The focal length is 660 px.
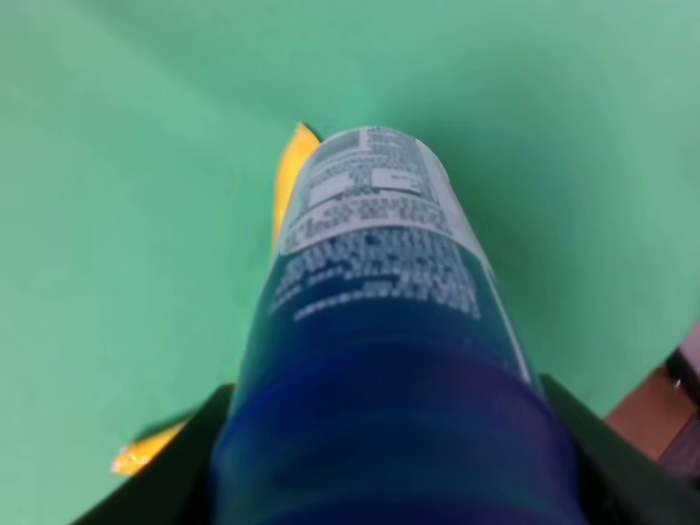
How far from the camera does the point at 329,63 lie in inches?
13.66

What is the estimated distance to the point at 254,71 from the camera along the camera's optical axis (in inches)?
13.32

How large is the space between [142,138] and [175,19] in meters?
0.060

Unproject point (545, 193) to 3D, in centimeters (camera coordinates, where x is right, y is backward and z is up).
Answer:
(11.2, -38.2, 3.8)

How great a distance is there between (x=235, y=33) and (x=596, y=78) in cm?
20.6

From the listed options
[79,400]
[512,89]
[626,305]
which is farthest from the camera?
[626,305]

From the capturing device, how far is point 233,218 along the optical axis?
0.342m

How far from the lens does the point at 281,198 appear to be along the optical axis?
1.089 feet

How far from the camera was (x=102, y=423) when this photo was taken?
321 millimetres

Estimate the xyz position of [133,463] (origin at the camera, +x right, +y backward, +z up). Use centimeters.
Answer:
(-10.1, -31.6, -9.6)

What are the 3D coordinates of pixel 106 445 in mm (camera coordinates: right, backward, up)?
(-116, -322, -89)

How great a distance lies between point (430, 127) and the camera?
1.180 ft

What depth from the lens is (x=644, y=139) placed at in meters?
0.402

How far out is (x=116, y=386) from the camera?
1.062 ft

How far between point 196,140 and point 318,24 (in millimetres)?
87

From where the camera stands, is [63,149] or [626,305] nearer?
[63,149]

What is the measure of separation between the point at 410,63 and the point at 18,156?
199 mm

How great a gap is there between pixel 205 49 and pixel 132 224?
0.308 ft

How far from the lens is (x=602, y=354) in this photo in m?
0.406

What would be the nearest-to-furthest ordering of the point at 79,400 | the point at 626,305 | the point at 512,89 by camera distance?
1. the point at 79,400
2. the point at 512,89
3. the point at 626,305

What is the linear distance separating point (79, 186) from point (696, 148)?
0.359 meters

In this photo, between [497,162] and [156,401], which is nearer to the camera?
[156,401]
